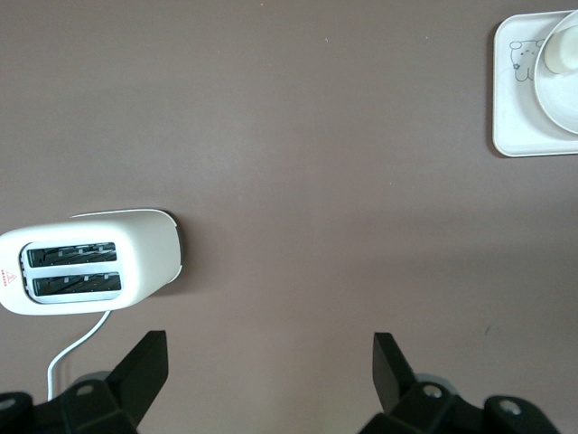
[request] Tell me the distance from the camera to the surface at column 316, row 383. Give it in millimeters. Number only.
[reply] 645
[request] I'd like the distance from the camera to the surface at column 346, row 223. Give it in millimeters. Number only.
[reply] 610
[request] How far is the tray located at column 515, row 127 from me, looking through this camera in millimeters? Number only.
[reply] 576
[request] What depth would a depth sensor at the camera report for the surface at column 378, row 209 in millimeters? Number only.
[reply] 604
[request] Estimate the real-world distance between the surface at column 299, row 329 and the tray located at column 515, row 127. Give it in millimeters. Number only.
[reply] 505
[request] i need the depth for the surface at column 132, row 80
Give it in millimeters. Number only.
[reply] 599
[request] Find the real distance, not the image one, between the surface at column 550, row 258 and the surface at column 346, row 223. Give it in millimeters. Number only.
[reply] 357
